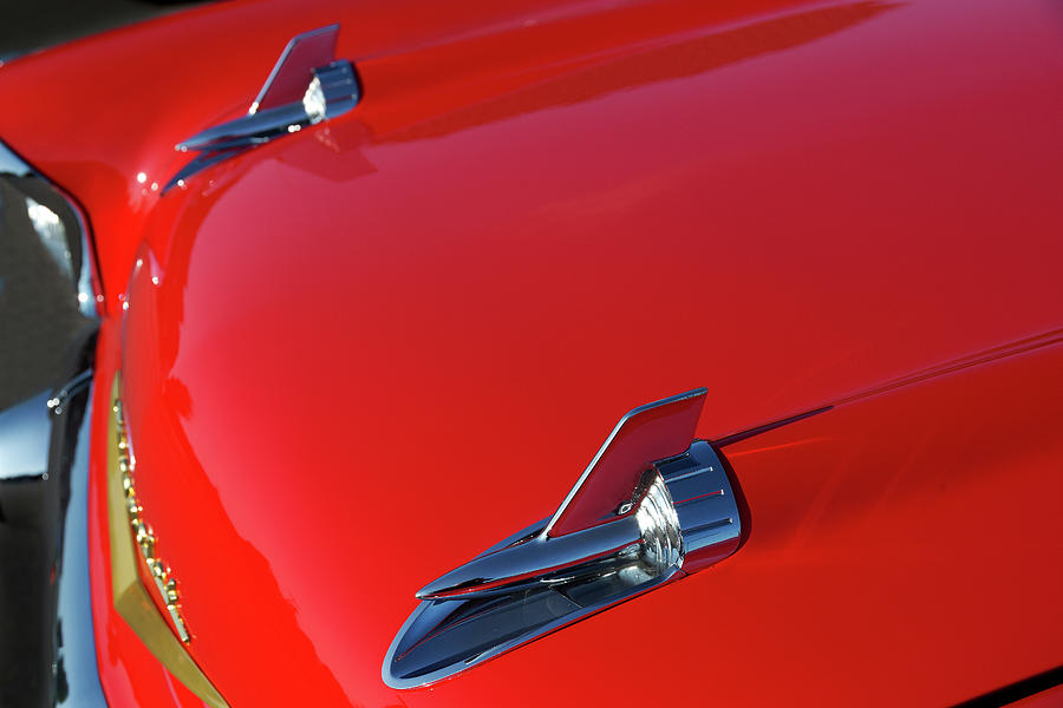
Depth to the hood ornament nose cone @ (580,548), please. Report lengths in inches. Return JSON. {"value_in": 34.3}
